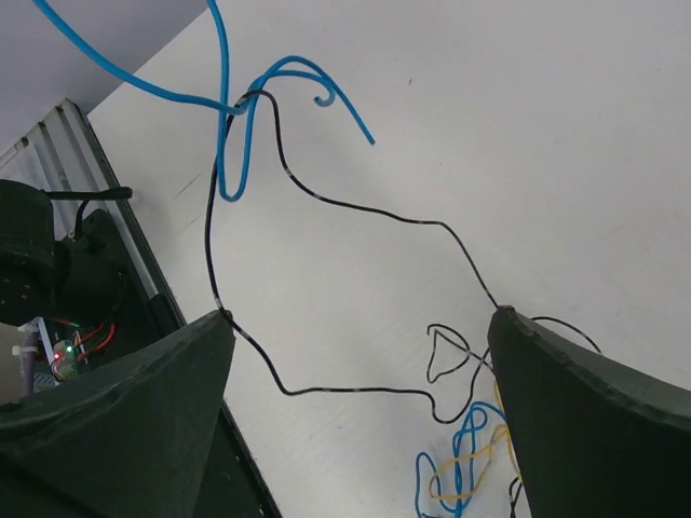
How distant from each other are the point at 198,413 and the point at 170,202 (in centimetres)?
36.9

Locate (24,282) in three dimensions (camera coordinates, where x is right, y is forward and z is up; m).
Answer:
(-0.223, 0.327, -0.016)

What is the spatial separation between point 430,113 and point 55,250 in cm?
31.5

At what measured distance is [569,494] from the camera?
9.1 cm

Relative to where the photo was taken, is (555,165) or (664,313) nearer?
(664,313)

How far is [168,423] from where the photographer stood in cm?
10.1

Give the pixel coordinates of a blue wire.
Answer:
(232, 108)

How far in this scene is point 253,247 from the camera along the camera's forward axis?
38.7 cm

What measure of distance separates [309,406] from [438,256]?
0.446 ft

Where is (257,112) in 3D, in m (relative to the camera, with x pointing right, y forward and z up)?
(-0.085, 0.443, 0.139)

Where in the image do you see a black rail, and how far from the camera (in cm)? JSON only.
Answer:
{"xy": [161, 275], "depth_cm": 42.2}

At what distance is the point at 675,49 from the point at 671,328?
195 millimetres

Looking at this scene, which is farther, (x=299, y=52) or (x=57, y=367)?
(x=299, y=52)

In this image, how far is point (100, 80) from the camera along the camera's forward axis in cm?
60.3

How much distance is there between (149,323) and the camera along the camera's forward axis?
1.311ft

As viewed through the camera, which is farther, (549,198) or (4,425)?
(549,198)

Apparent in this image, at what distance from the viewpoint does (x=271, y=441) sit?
1.046 ft

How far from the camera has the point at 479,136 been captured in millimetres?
337

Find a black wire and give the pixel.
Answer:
(358, 207)

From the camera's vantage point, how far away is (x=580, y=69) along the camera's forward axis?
1.070ft
